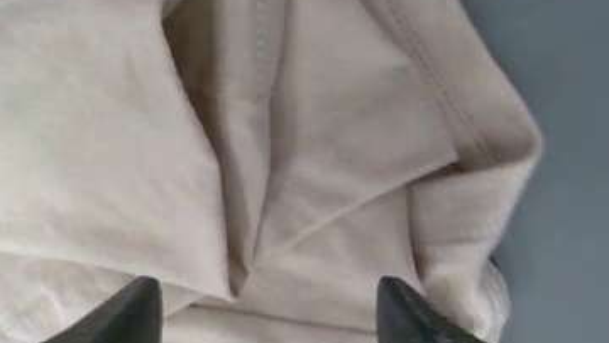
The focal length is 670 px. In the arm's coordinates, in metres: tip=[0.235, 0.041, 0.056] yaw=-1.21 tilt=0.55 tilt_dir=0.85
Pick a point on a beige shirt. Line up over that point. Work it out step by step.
Beige shirt: pixel (53, 70)
Where the gripper would land: (309, 216)
Gap right in the picture ≈ -0.070 m
Gap up in the picture ≈ 0.039 m
Picture right, in the arm's axes = (cos(yaw), sin(yaw)) = (cos(-1.21), sin(-1.21)) = (0.353, -0.936)
Picture up, in the arm's axes = (-sin(yaw), cos(yaw)) = (0.936, 0.353)
Move = gap right × picture right + gap up × picture up = -0.070 × (0.353, -0.936) + 0.039 × (0.936, 0.353) = (0.012, 0.079) m
Goal = tip + move = (0.235, 0.041) + (0.012, 0.079) = (0.247, 0.120) m
Length of the move = √(0.012² + 0.079²) = 0.080 m
Lined up to begin with (within 0.02 m)? 0.080 ≥ 0.02, so no
